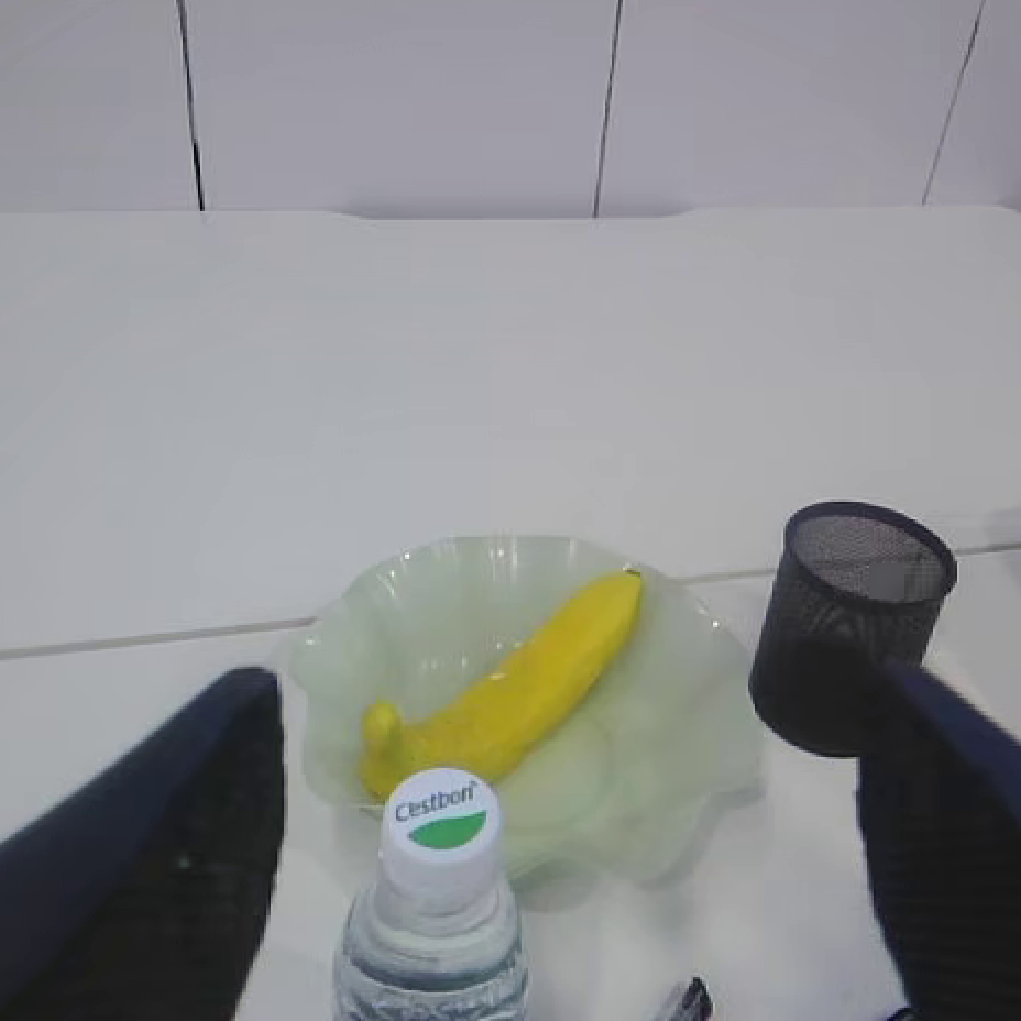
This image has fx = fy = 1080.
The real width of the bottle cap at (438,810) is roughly 3.1 cm.
